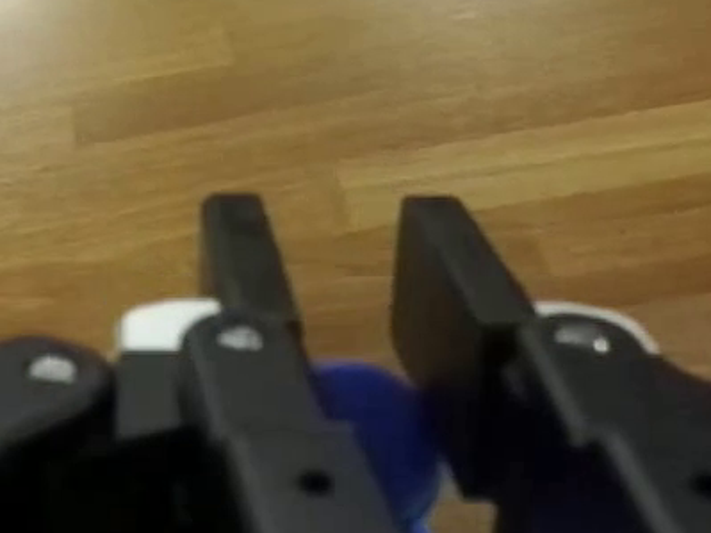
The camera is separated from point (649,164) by 377 millimetres.
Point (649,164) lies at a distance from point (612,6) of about 69 millimetres.
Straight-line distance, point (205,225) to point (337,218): 214 millimetres.
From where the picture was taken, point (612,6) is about 421 millimetres away.
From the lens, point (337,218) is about 372 millimetres away.
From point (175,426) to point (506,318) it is 39 millimetres.
